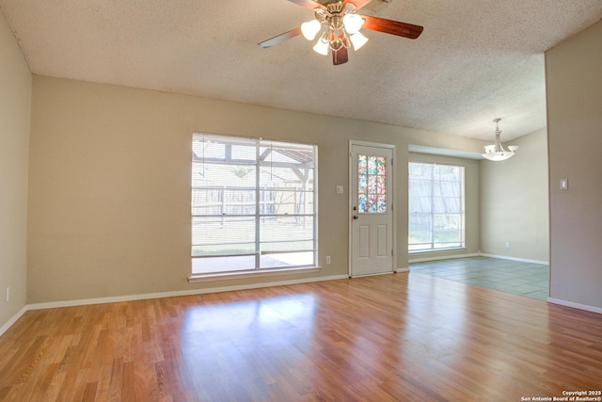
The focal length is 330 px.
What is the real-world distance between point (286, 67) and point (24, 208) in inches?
127

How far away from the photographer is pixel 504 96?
5051mm

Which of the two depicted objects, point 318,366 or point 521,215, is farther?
point 521,215

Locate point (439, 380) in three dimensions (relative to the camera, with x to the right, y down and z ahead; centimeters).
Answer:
(90, 116, 212)

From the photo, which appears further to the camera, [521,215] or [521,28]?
[521,215]

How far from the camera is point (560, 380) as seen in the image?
2115 mm

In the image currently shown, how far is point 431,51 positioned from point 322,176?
224cm

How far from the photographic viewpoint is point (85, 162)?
378 cm

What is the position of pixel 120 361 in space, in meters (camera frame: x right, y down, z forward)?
(-1.32, 1.17, 2.40)

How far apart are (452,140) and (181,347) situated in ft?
20.1

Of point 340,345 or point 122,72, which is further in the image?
point 122,72

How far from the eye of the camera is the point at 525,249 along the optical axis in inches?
275

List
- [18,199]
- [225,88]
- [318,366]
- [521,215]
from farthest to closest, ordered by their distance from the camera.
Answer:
[521,215] > [225,88] > [18,199] > [318,366]

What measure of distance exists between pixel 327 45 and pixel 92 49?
8.01ft

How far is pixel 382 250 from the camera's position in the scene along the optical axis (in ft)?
18.5

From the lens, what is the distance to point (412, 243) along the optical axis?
709cm

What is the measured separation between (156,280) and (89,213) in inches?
43.1

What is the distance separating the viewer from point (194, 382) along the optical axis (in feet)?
6.89

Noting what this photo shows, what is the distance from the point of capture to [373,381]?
2113 mm

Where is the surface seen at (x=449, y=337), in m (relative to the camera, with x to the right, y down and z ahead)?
(1.29, 1.18, 2.84)

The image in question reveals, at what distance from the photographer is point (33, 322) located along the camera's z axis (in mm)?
3162

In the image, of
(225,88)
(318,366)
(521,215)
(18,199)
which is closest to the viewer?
(318,366)

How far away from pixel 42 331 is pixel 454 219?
7.67 metres
